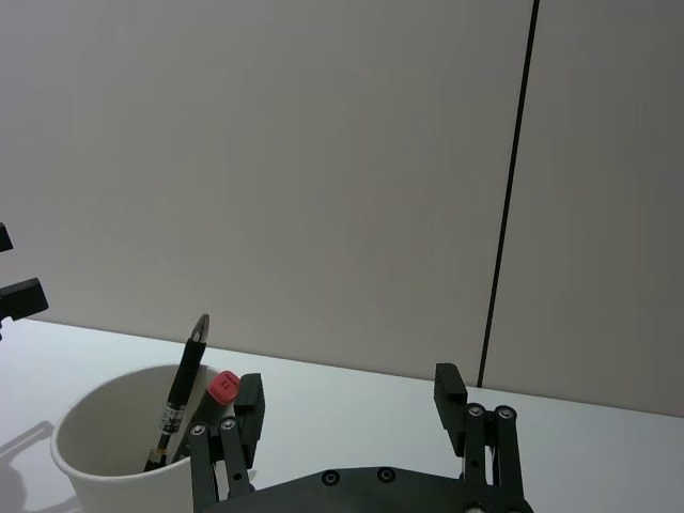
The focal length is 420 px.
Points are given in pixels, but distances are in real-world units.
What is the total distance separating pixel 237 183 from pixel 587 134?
0.300m

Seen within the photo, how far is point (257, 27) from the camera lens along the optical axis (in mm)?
347

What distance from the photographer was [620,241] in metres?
0.335

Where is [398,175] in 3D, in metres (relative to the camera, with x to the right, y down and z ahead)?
(0.051, -0.070, 0.365)

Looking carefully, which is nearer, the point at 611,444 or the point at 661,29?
the point at 661,29

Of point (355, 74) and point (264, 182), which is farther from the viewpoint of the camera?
point (264, 182)

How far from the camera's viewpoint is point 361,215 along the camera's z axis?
0.387 m

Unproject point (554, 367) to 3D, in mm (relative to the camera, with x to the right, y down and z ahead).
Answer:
(202, 104, 393)

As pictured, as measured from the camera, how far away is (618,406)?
0.393 metres

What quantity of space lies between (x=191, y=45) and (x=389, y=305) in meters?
0.297

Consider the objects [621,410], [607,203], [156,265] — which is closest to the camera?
[607,203]

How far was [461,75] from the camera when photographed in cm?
32.2

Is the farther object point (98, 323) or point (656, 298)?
point (98, 323)

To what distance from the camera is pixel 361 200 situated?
381mm

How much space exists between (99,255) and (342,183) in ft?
0.995

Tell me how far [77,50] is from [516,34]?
0.390m

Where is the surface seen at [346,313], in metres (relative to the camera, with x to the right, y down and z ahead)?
(0.008, 0.058, 0.429)

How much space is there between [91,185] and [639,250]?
0.525 m

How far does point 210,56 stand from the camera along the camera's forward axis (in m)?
0.366

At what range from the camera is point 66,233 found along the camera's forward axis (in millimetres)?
480

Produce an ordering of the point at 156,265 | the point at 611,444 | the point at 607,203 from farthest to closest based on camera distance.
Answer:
the point at 156,265, the point at 611,444, the point at 607,203

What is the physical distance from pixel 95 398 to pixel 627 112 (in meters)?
0.392

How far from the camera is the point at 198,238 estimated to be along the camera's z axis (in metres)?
0.441
